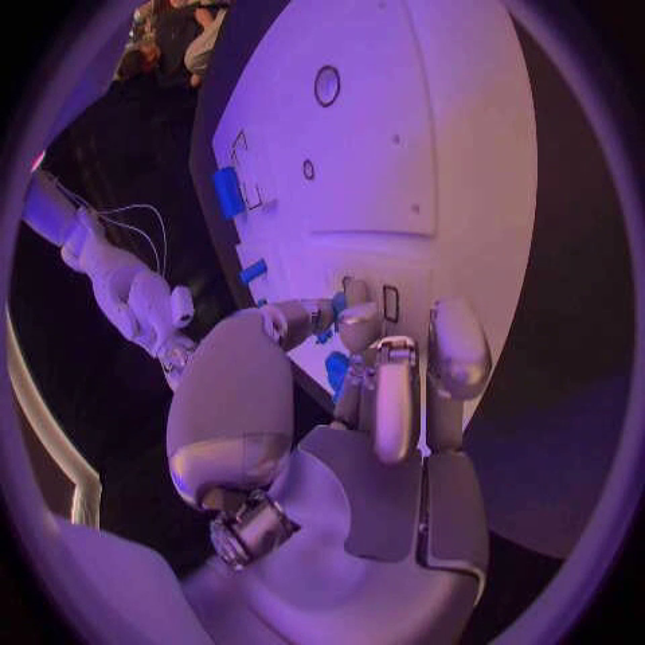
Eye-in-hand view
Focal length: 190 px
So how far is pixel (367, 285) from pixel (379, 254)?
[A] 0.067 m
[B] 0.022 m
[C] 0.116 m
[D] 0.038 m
[B] 0.022 m
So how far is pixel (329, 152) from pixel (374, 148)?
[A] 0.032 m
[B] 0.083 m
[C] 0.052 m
[A] 0.032 m
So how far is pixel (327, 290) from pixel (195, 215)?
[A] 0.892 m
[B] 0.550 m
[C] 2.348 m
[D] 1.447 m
[B] 0.550 m
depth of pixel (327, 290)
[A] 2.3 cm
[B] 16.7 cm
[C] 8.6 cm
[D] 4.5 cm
[B] 16.7 cm
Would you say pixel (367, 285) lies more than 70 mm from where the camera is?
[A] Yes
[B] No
[A] Yes
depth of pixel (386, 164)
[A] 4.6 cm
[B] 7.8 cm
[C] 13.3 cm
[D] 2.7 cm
[B] 7.8 cm
